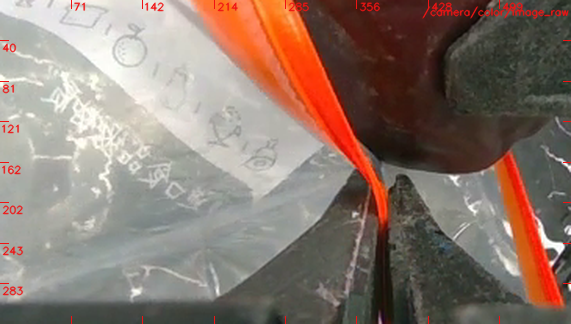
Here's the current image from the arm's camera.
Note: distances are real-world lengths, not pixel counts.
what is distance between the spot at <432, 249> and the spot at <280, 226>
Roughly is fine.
I'd say 266 mm.

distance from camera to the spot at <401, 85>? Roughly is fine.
110 mm.

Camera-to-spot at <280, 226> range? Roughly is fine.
Approximately 360 mm.

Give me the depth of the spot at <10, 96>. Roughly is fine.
About 338 mm.

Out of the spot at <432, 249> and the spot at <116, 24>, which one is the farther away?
The spot at <116, 24> lies farther out.

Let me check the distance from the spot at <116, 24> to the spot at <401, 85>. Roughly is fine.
My estimate is 271 mm.

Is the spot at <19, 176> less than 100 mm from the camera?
Nope

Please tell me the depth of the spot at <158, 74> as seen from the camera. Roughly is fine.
It's about 356 mm away.

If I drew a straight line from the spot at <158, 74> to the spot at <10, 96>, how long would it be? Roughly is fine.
Approximately 68 mm.

